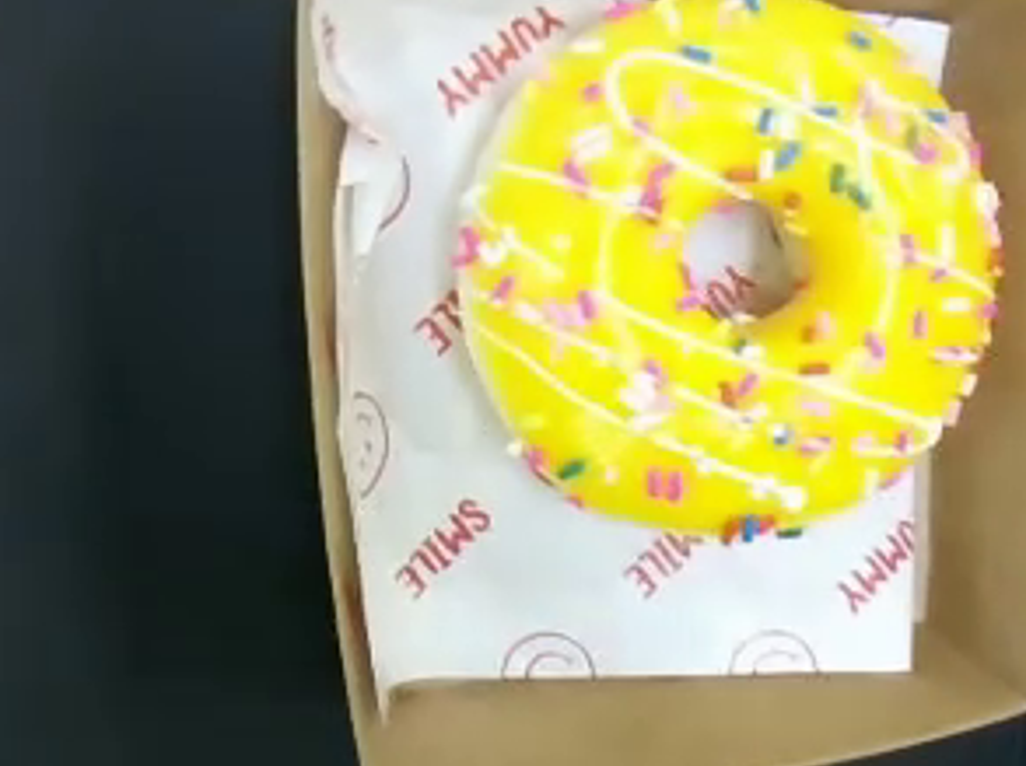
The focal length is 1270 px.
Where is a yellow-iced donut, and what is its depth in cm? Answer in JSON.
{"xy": [670, 417], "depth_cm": 20.7}
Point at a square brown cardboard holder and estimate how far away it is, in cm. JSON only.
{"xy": [491, 743], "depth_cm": 22.3}
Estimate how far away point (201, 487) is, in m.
0.226
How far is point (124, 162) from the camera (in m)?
0.214
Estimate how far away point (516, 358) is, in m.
0.205
